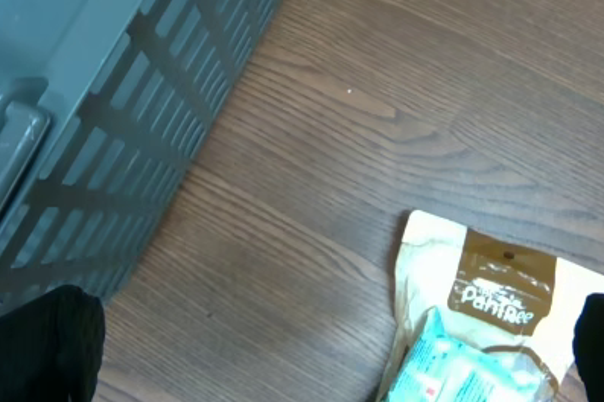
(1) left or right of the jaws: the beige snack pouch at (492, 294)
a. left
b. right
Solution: b.
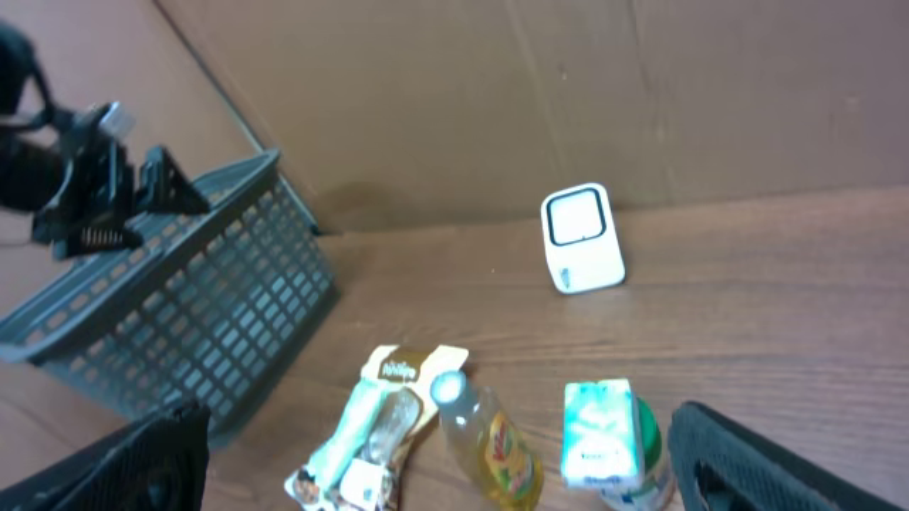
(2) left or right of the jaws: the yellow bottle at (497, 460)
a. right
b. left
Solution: a.
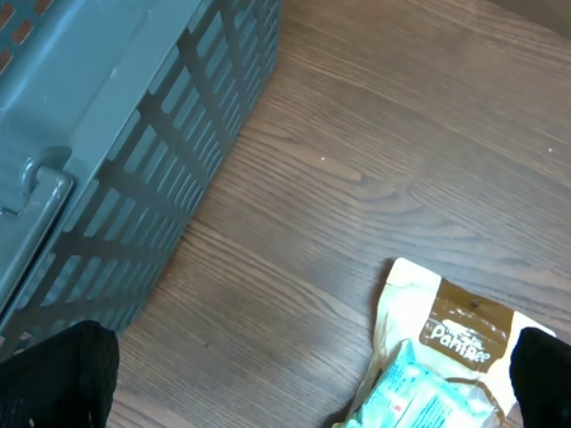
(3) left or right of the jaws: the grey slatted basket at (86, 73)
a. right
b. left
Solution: b.
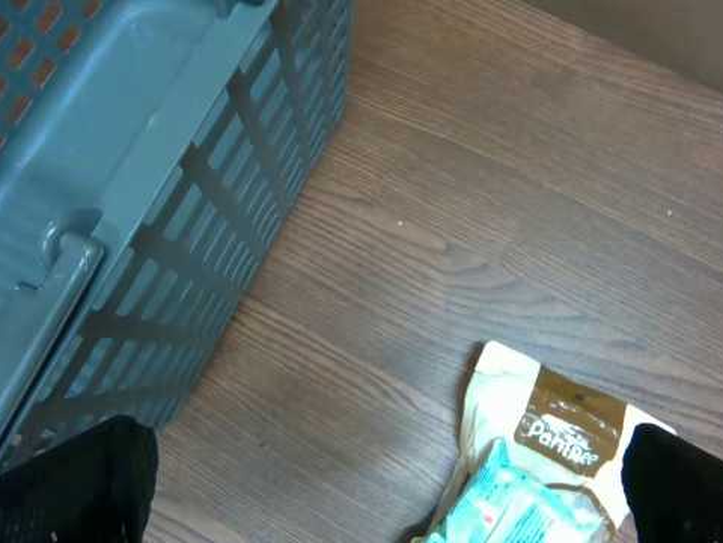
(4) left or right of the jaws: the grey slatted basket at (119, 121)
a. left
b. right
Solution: a.
